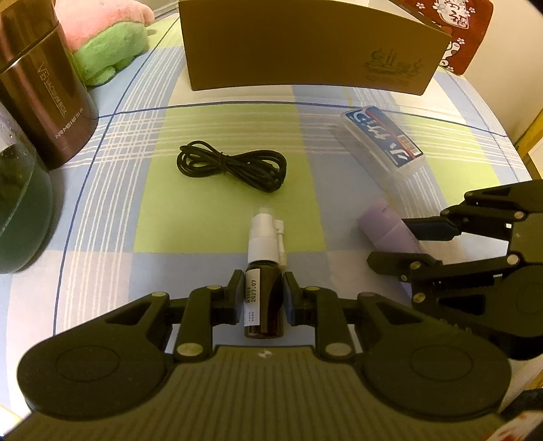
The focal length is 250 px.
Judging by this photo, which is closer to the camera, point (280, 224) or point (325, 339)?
point (325, 339)

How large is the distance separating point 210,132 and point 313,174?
0.357ft

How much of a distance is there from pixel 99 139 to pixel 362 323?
0.29 meters

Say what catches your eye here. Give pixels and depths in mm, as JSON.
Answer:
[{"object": "box", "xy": [305, 48], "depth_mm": 233}, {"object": "dark spray bottle", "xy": [263, 305], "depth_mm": 133}]

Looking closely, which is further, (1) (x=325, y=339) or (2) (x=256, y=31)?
(2) (x=256, y=31)

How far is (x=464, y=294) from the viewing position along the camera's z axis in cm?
8.8

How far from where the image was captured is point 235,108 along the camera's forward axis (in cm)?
25.6

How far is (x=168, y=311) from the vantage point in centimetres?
8.8

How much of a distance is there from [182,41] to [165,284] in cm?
39.2

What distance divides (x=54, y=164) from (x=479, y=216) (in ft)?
1.28

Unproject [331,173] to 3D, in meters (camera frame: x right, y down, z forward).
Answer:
(0.060, -0.038, 0.221)

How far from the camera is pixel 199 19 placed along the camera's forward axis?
18.5 centimetres

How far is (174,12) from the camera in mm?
413

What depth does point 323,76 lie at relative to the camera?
0.27 meters

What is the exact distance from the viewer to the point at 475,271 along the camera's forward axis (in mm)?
93

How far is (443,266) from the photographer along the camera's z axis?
111 millimetres

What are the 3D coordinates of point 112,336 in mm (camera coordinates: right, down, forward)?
(-45, 35, 58)

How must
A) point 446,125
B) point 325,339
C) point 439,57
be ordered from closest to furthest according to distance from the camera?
1. point 325,339
2. point 439,57
3. point 446,125
